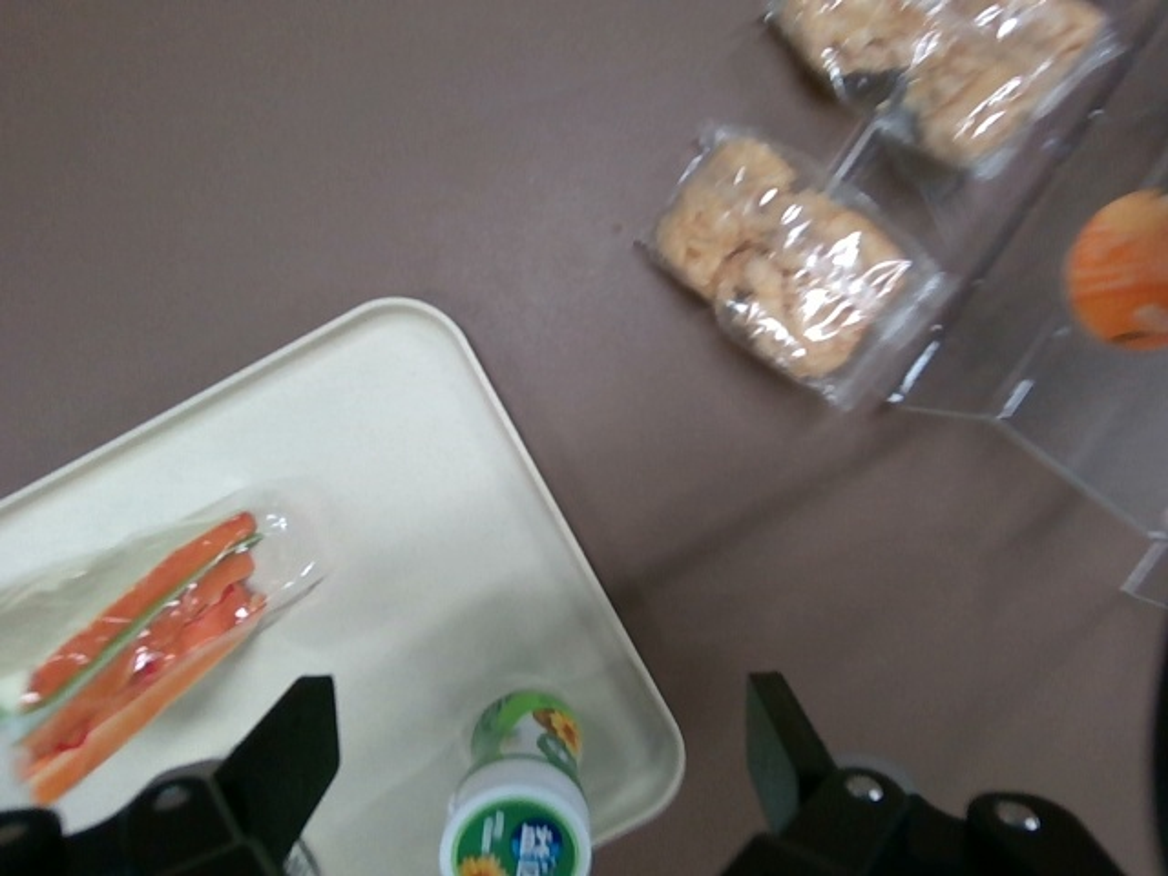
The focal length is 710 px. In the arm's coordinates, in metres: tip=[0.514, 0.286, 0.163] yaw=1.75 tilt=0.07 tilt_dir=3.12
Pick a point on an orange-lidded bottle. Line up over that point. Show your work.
Orange-lidded bottle: at (1117, 271)
Going straight down, the gripper lands at: (568, 534)
Error right in the image ≈ 0.171 m
Error up in the image ≈ 0.098 m
Image right, in the arm's axes = (cos(yaw), sin(yaw)) = (cos(1.75), sin(1.75)) = (-0.178, 0.984)
Image up, in the arm's axes = (-sin(yaw), cos(yaw)) = (-0.984, -0.178)
Move = error right × image right + error up × image up = 0.171 × (-0.178, 0.984) + 0.098 × (-0.984, -0.178) = (-0.127, 0.151) m
Goal = tip + move = (0.514, 0.286) + (-0.127, 0.151) = (0.387, 0.437) m
Length of the move = √((-0.127)² + 0.151²) = 0.197 m
Lined up to begin with (within 0.02 m)? 0.197 ≥ 0.02, so no
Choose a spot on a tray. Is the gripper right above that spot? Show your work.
Tray: at (420, 475)
Going straight down, the gripper lands at: (568, 534)
Error right in the image ≈ -0.066 m
Error up in the image ≈ 0.028 m
Image right, in the arm's axes = (cos(yaw), sin(yaw)) = (cos(1.75), sin(1.75)) = (-0.178, 0.984)
Image up, in the arm's axes = (-sin(yaw), cos(yaw)) = (-0.984, -0.178)
Move = error right × image right + error up × image up = -0.066 × (-0.178, 0.984) + 0.028 × (-0.984, -0.178) = (-0.016, -0.070) m
Goal = tip + move = (0.514, 0.286) + (-0.016, -0.070) = (0.498, 0.216) m
Length of the move = √((-0.016)² + (-0.070)²) = 0.072 m
Lined up (within 0.02 m)? 0.072 ≥ 0.02, so no
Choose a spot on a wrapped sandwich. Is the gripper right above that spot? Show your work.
Wrapped sandwich: at (137, 621)
Going straight down, the gripper lands at: (568, 534)
Error right in the image ≈ -0.156 m
Error up in the image ≈ -0.018 m
Image right, in the arm's axes = (cos(yaw), sin(yaw)) = (cos(1.75), sin(1.75)) = (-0.178, 0.984)
Image up, in the arm's axes = (-sin(yaw), cos(yaw)) = (-0.984, -0.178)
Move = error right × image right + error up × image up = -0.156 × (-0.178, 0.984) + (-0.018) × (-0.984, -0.178) = (0.045, -0.150) m
Goal = tip + move = (0.514, 0.286) + (0.045, -0.150) = (0.559, 0.136) m
Length of the move = √(0.045² + (-0.150)²) = 0.157 m
Lined up (within 0.02 m)? 0.157 ≥ 0.02, so no
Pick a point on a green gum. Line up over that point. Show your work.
Green gum: at (521, 805)
Going straight down, the gripper lands at: (568, 534)
Error right in the image ≈ -0.016 m
Error up in the image ≈ -0.081 m
Image right, in the arm's axes = (cos(yaw), sin(yaw)) = (cos(1.75), sin(1.75)) = (-0.178, 0.984)
Image up, in the arm's axes = (-sin(yaw), cos(yaw)) = (-0.984, -0.178)
Move = error right × image right + error up × image up = -0.016 × (-0.178, 0.984) + (-0.081) × (-0.984, -0.178) = (0.083, -0.001) m
Goal = tip + move = (0.514, 0.286) + (0.083, -0.001) = (0.597, 0.285) m
Length of the move = √(0.083² + (-0.001)²) = 0.083 m
Lined up to begin with (within 0.02 m)? 0.083 ≥ 0.02, so no
